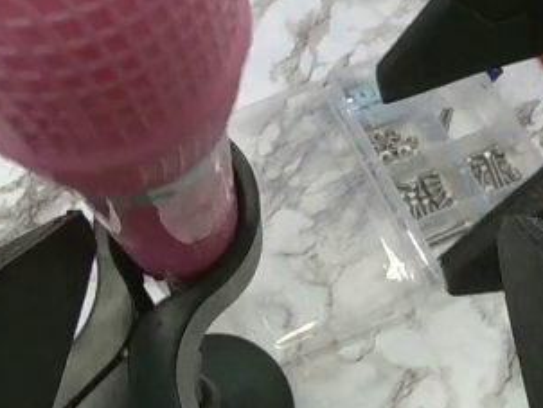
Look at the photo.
Q1. Is pixel [419, 349] less than 40 inches away from where the picture was taken? Yes or no?
A1. yes

Q2. Depth comparison between pixel [115, 351] and pixel [500, 340]: which is farther?
A2. pixel [500, 340]

Q3. Does pixel [427, 329] sit beyond the 11 inches mark from the camera? Yes or no?
A3. yes

Q4. What's the camera's distance to pixel [369, 394]?
A4. 20.1 inches

Q5. If I drew a straight line from pixel [115, 351] to pixel [419, 349], how long would it be?
A5. 15.2 inches

Q6. What's the camera's distance to pixel [322, 398]?
A6. 20.0 inches

Q7. Checking: how far is pixel [267, 191] from my camera right now?
A7. 22.6 inches

